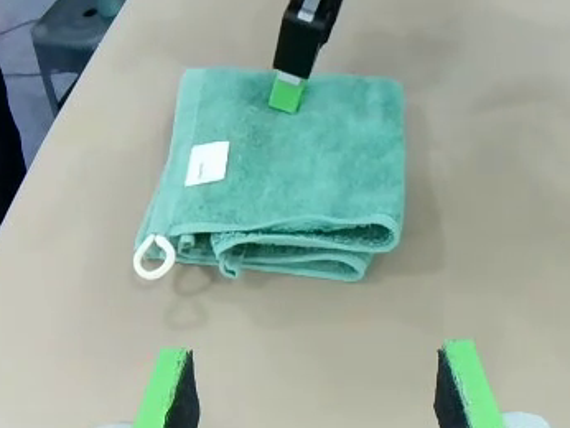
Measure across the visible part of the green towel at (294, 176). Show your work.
Physical size ≈ 17.4 cm
Endpoints: (164, 169), (404, 182)
Size in pixels = sqrt((404 - 164)^2 + (182 - 169)^2) = 240 px
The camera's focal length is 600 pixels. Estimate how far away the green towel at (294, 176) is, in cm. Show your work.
Depth = focal length * physical size / size in pixels = 600 * 17.4 / 240 = 43.5 cm
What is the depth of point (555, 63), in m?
0.515
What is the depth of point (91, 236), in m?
0.428
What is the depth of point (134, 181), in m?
0.455
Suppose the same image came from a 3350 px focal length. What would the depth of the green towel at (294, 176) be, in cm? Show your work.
Depth = focal length * physical size / size in pixels = 3350 * 17.4 / 240 = 242.9 cm
